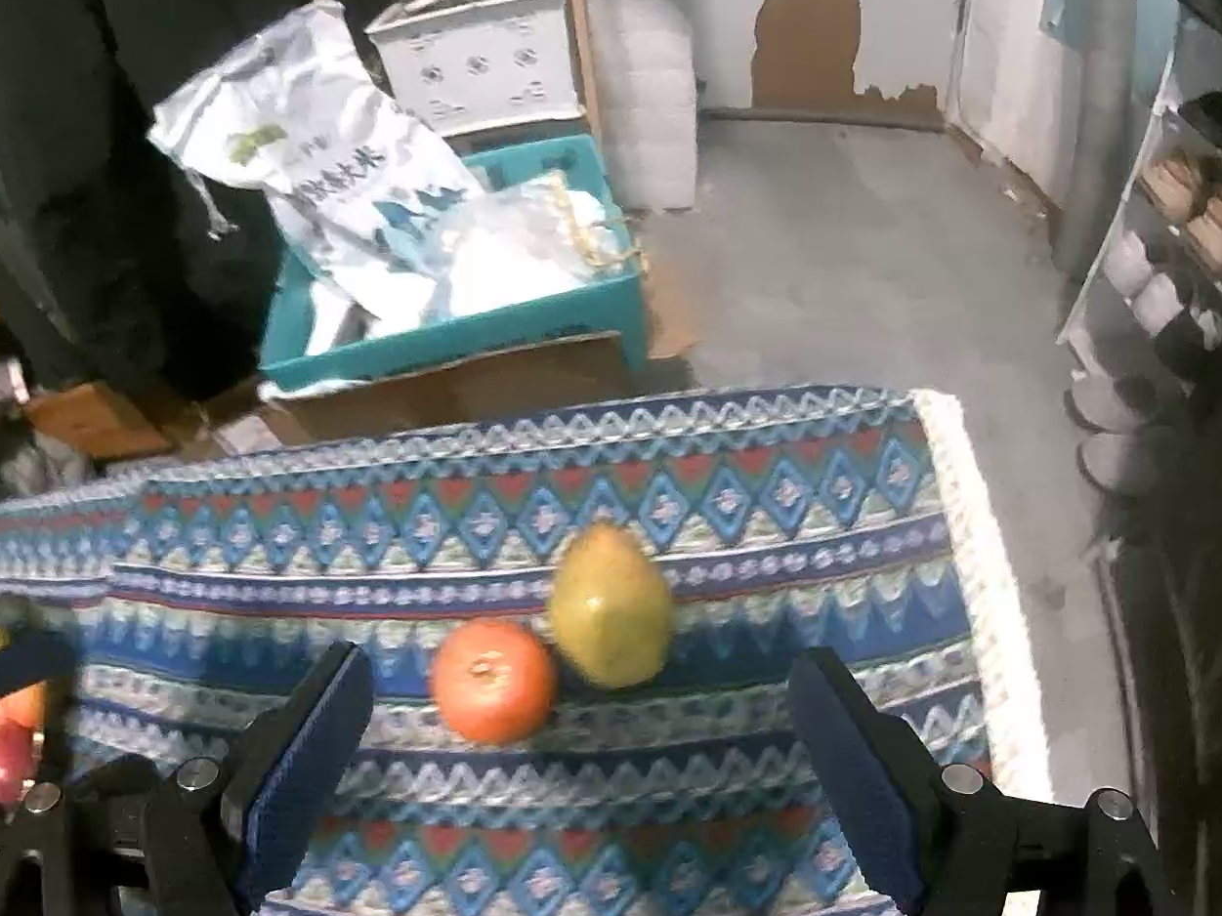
Question: From this view, does the yellow fruit at [608, 610] appear wider than 0.17 m? Answer in JSON.
Answer: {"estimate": false}

Question: The teal plastic bin at [613, 302] is where the yellow fruit at [608, 610] needs to go. Does it have to move closer to the camera or farther from the camera? Answer in JSON.
Answer: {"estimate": "farther"}

Question: The yellow fruit at [608, 610] remains still. In the picture, must the teal plastic bin at [613, 302] travel down or up to get to it? Answer in JSON.
Answer: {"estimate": "down"}

